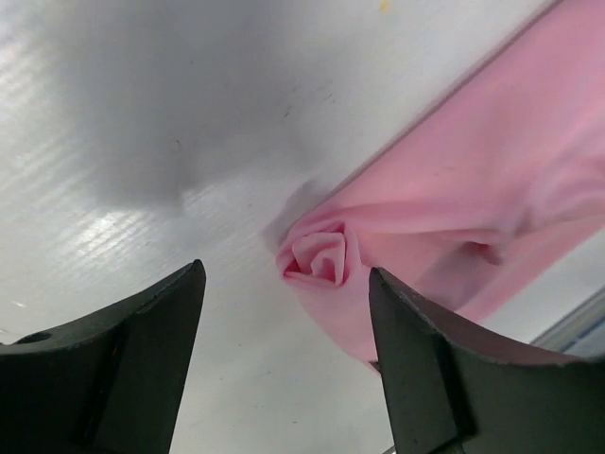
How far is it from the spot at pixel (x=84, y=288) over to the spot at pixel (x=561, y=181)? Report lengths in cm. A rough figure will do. 30 cm
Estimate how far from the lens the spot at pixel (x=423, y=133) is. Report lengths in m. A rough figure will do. 0.20 m
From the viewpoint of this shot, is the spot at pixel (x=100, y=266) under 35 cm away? Yep
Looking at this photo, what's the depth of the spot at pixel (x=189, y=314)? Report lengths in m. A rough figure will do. 0.13 m
